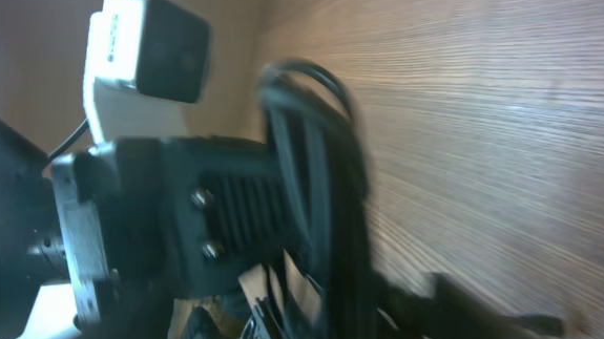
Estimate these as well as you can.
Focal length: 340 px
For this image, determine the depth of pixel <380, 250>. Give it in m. 0.323 metres from the camera.
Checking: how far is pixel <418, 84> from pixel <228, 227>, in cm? I get 24.4 centimetres.
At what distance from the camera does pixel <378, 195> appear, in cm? Maybe 33.7 centimetres.
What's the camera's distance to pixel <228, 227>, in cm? I'd say 12.7 centimetres.
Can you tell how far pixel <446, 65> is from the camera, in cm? Approximately 27.9 centimetres.
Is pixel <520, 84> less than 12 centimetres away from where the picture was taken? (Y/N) N
